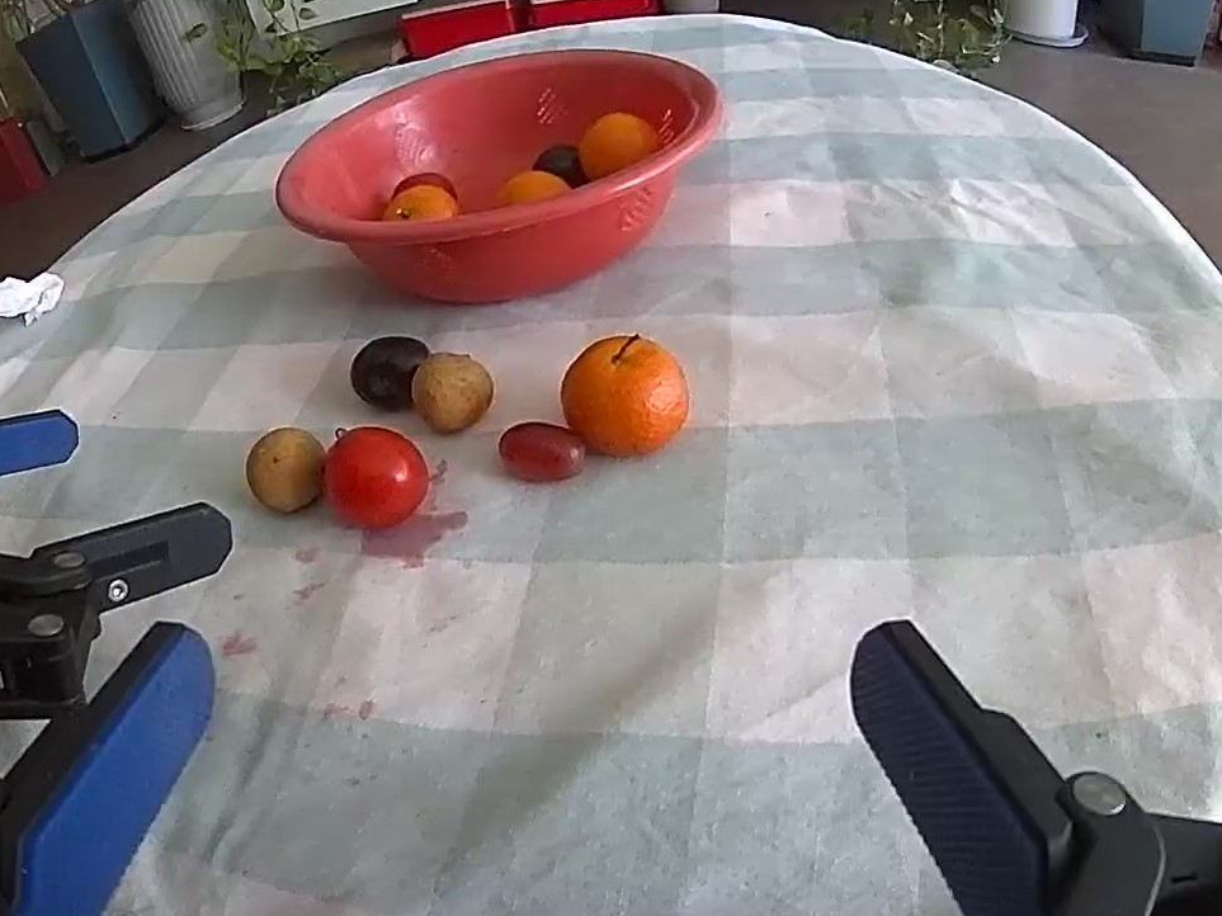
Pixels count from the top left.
Q1. From which side of the photo should a sideways-moving cover start so that the larger smooth orange at (622, 392) stays visible longer than the red tomato at (374, 473), left or right?
A1. left

Q2. Going sideways from the left border of the picture to the red tomato at (374, 473), would the path cross the larger smooth orange at (622, 392)'s horizontal position?
A2. no

